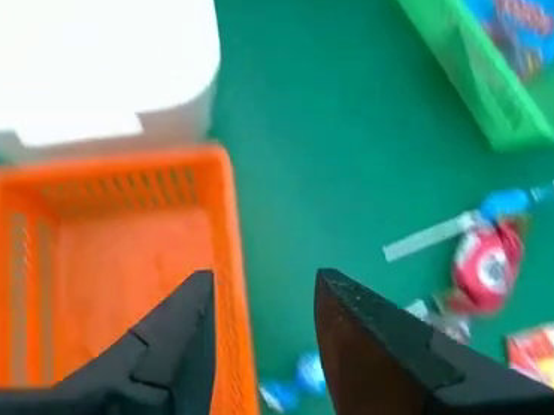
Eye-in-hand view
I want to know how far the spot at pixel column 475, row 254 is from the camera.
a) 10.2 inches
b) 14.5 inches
a
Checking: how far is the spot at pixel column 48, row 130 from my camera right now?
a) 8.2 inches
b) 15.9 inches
a
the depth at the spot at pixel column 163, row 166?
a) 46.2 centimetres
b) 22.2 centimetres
b
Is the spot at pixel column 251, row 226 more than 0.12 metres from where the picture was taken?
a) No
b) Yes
b
